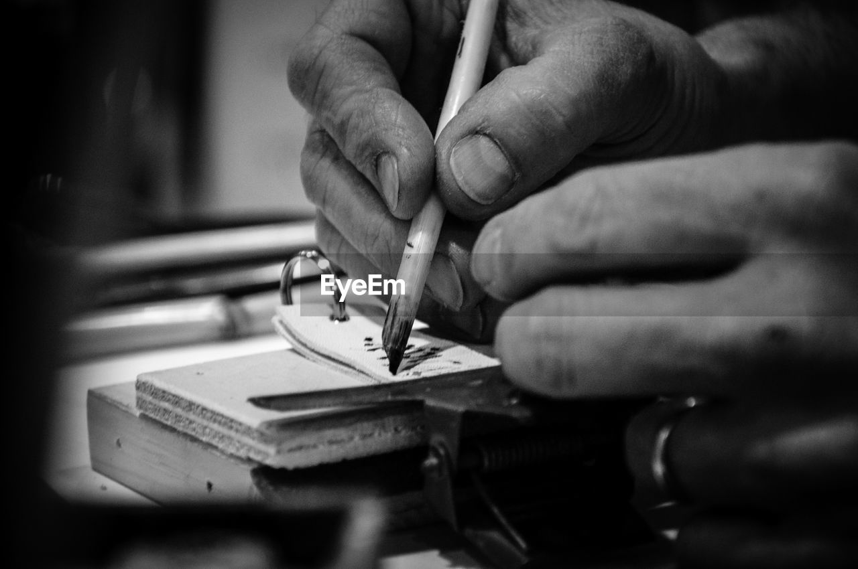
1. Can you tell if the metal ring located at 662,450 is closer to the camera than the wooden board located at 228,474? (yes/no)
yes
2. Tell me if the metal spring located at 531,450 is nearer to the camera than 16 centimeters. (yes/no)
no
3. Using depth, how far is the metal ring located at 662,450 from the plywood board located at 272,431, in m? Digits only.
0.081
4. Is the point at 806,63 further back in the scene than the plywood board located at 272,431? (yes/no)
yes
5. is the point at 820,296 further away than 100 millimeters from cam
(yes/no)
yes
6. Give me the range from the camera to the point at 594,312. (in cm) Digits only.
23.9
